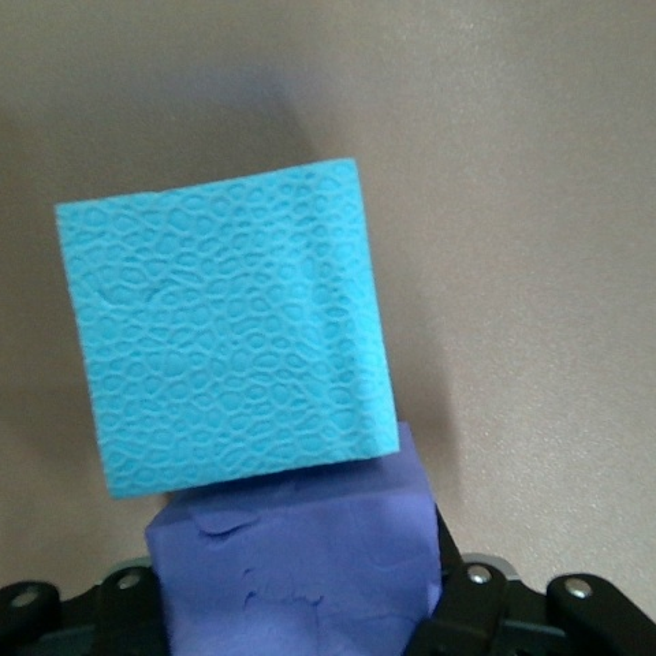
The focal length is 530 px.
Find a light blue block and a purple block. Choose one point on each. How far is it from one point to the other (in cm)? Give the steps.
Light blue block: pixel (223, 297), depth ≈ 10.1 cm
Purple block: pixel (312, 561), depth ≈ 10.8 cm
Offset in the image plane ≈ 5.6 cm
Depth offset = 10.8 - 10.1 = 0.7 cm
Total distance = √(offset in the image plane² + depth offset²) = √(5.6² + 0.7²) = 5.6 cm
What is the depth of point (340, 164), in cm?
9.9
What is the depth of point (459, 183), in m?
0.159
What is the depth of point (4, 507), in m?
0.170
